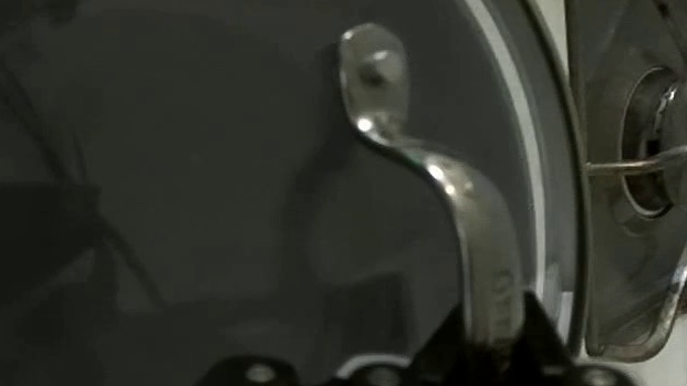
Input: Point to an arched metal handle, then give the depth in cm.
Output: 492,267, 14.4 cm
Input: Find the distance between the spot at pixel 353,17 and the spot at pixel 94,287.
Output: approximately 8.7 cm
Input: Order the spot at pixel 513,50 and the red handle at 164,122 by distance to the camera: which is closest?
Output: I don't see any red handle in this image.
